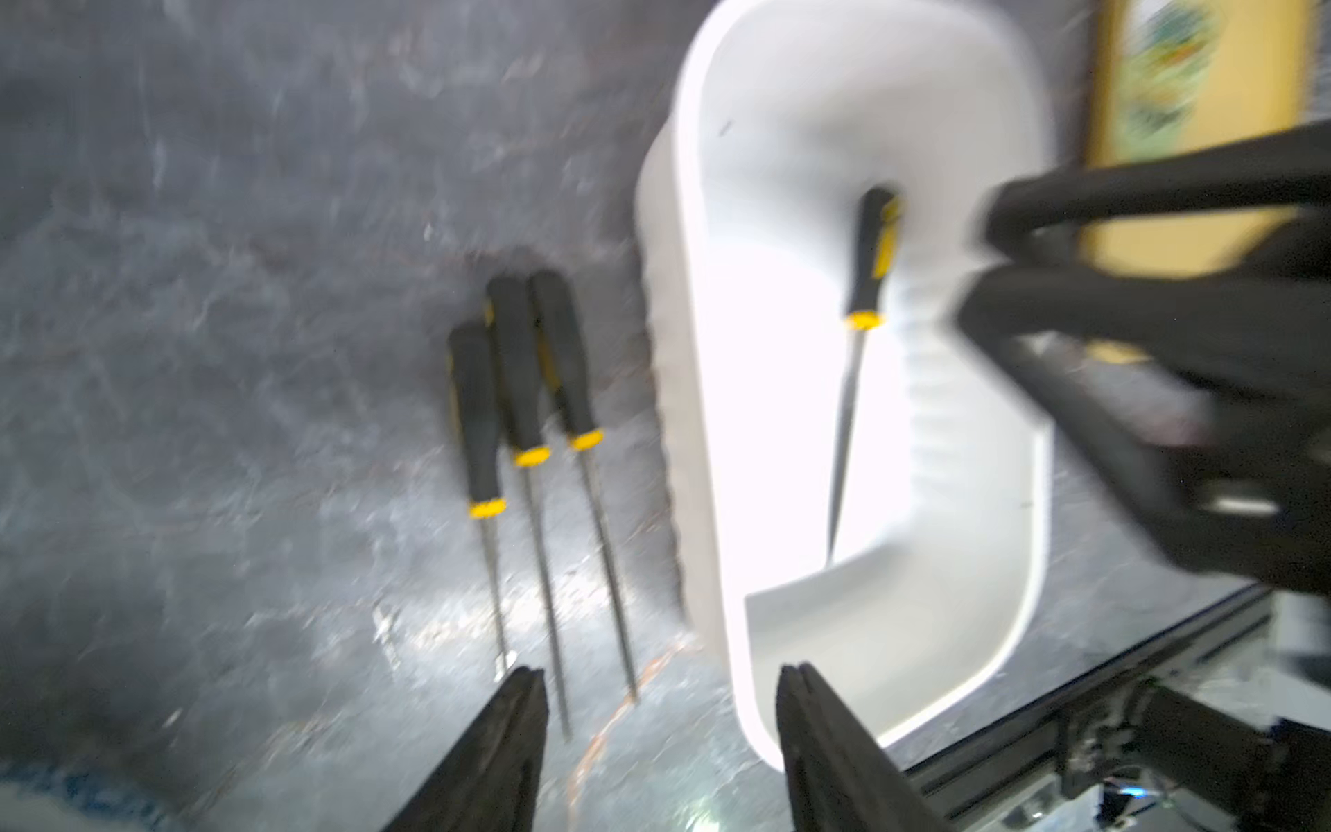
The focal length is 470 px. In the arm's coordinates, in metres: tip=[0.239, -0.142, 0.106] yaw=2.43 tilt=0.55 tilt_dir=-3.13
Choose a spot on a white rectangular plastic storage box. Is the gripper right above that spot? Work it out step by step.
White rectangular plastic storage box: at (792, 130)
Going straight down, the gripper lands at: (556, 530)
Gap right in the picture ~ 0.106 m
Gap up in the picture ~ 0.155 m
Picture right, in the arm's axes = (cos(yaw), sin(yaw)) = (cos(2.43), sin(2.43)) = (-0.757, 0.653)
Picture up, in the arm's axes = (-sin(yaw), cos(yaw)) = (-0.653, -0.757)
Move = gap right * picture right + gap up * picture up = 0.106 * (-0.757, 0.653) + 0.155 * (-0.653, -0.757) = (-0.181, -0.048) m
Target = tip + move = (0.239, -0.142) + (-0.181, -0.048) = (0.058, -0.190) m
Distance to move = sqrt((-0.181)**2 + (-0.048)**2) = 0.187 m
Lined up (within 0.02 m)? 0.187 >= 0.02, so no
